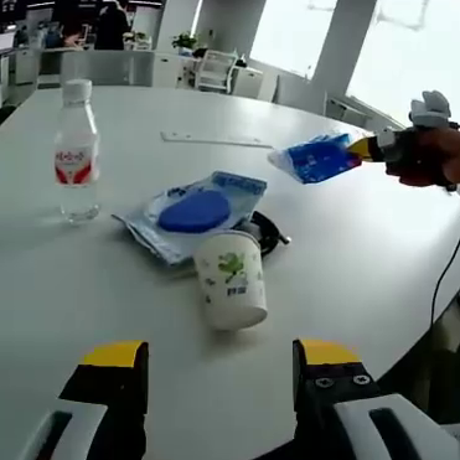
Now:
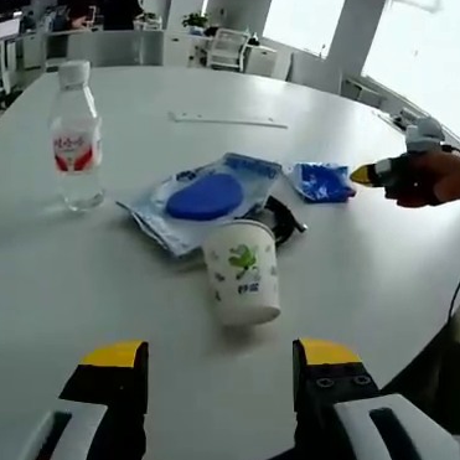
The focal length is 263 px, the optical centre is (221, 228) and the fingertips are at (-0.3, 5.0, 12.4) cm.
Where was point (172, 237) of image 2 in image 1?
[165, 247]
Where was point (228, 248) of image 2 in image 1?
[217, 255]
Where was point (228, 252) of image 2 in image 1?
[218, 259]
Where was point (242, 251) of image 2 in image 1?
[230, 258]
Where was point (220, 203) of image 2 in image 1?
[209, 217]
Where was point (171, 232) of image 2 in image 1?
[164, 243]
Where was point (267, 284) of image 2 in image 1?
[254, 288]
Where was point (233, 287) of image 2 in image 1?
[223, 291]
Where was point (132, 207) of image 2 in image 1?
[126, 220]
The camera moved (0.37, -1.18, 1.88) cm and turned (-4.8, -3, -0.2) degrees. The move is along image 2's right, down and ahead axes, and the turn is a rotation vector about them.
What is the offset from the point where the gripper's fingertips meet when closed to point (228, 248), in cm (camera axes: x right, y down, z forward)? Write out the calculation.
Same point in image 1: (217, 255)
Lens distortion: small
Corrected for the turn = (217, 255) rotated by (4.8, 3, 0.2) degrees = (231, 233)
Disparity in y = 233 - 248 = -15 px
Pixels from centre = 233 - 228 = 5 px
Depth = (focal length * move down - pixels from centre * move ahead) / disparity = (263 * (-1.18) - 5 * 1.88) / (-15) = (-310.34 - 9.4) / (-15) = -319.74 / (-15) = 21.3 cm
Right of the camera = (x - centre x) * depth / focal length = (228 - 221) * 21.3 / 263 = 0.6 cm
Down from the camera = (y - centre y) * depth / focal length = (248 - 228) * 21.3 / 263 = 1.6 cm
Offset = (right, down, depth) - fingertips = (0.6, 1.6, 21.3) - (-0.3, 5.0, 12.4) = (0.9, -3.4, 8.9) cm
Is that point where the fingertips would close? no
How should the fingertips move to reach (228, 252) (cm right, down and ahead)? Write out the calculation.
Same point in image 1: (218, 259)
Lens distortion: small
Corrected for the turn = (218, 259) rotated by (4.8, 3, 0.2) degrees = (232, 237)
Disparity in y = 237 - 252 = -15 px
Pixels from centre = 237 - 228 = 9 px
Depth = (focal length * move down - pixels from centre * move ahead) / disparity = (263 * (-1.18) - 9 * 1.88) / (-15) = (-310.34 - 16.92) / (-15) = -327.26 / (-15) = 21.8 cm
Right of the camera = (x - centre x) * depth / focal length = (228 - 221) * 21.8 / 263 = 0.6 cm
Down from the camera = (y - centre y) * depth / focal length = (252 - 228) * 21.8 / 263 = 2.0 cm
Offset = (right, down, depth) - fingertips = (0.6, 2.0, 21.8) - (-0.3, 5.0, 12.4) = (0.9, -3.0, 9.4) cm
Is that point where the fingertips would close? no
